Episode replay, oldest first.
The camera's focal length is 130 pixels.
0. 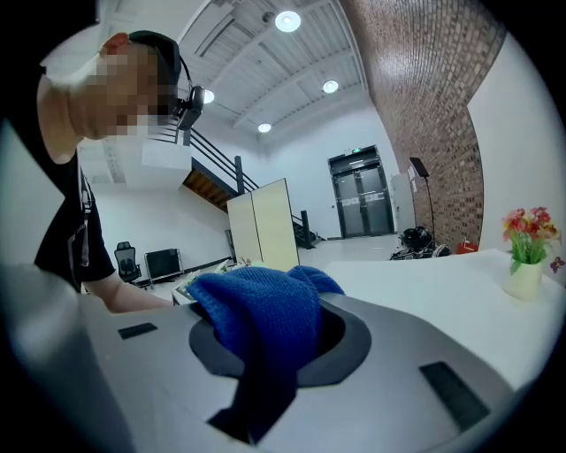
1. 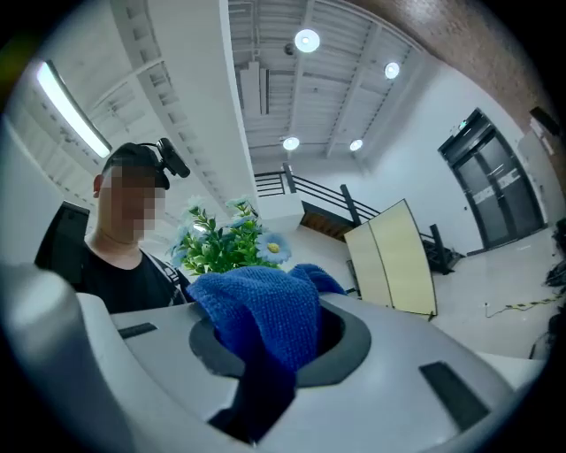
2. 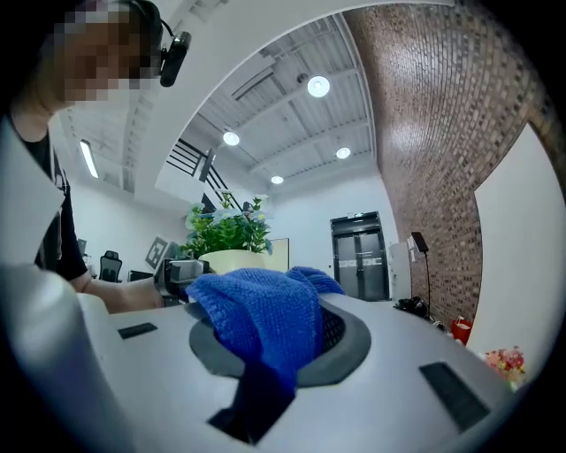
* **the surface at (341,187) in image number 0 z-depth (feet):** 16
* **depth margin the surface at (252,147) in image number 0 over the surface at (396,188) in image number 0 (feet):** 10
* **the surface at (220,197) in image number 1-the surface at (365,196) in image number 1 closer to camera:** surface at (220,197) in image number 1
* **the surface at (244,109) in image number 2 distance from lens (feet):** 12
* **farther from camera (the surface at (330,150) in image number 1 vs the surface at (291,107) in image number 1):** surface at (330,150) in image number 1
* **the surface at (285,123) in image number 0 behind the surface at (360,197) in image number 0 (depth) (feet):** 3
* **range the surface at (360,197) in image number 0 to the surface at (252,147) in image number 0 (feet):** 18
